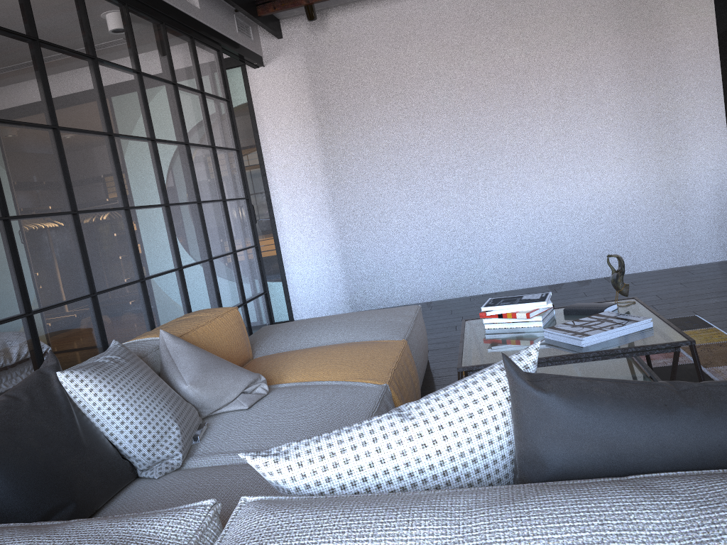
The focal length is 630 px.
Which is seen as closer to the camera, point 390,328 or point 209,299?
point 390,328

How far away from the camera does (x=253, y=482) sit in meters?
1.52

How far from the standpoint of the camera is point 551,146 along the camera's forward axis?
17.8 feet

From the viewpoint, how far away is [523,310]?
8.39ft

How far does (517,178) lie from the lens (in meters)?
5.50

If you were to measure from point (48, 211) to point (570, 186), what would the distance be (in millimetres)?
4210

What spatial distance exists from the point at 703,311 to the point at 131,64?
3658 mm

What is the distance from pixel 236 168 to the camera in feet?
15.7

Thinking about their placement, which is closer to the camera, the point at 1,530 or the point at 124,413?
the point at 1,530

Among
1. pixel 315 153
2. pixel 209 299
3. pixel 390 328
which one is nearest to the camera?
pixel 390 328

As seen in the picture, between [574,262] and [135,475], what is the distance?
181 inches

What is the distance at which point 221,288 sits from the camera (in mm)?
4203

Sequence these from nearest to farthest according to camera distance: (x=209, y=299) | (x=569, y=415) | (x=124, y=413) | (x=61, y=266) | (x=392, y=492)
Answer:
(x=569, y=415) < (x=392, y=492) < (x=124, y=413) < (x=61, y=266) < (x=209, y=299)

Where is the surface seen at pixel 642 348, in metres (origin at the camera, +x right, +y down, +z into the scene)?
(0.90, 0.23, 2.03)

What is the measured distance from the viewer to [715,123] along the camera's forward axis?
5164 mm

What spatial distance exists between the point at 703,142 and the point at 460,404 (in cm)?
520

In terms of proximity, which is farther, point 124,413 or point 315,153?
point 315,153

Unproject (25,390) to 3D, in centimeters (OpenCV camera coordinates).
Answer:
(-84, 28, 155)

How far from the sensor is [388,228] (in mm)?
5768

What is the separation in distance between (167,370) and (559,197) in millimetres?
4237

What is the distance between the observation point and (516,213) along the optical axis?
555 centimetres

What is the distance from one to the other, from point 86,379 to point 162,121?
96.6 inches

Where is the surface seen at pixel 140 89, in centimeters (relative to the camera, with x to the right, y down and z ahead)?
(-125, -105, 353)
